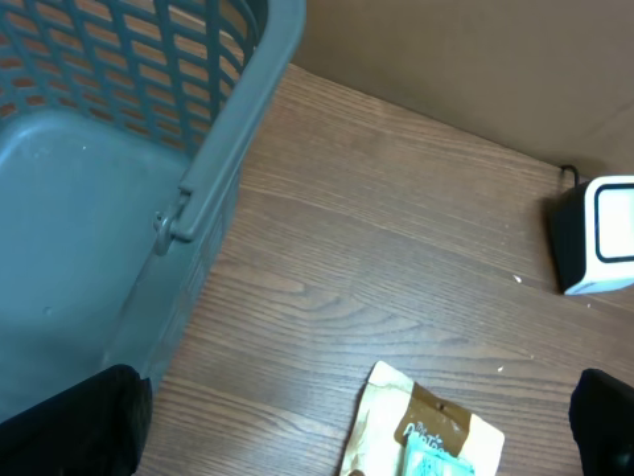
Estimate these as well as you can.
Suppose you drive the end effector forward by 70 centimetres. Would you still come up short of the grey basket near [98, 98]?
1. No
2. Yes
1
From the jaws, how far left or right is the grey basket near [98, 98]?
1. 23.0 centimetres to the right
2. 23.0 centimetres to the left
2
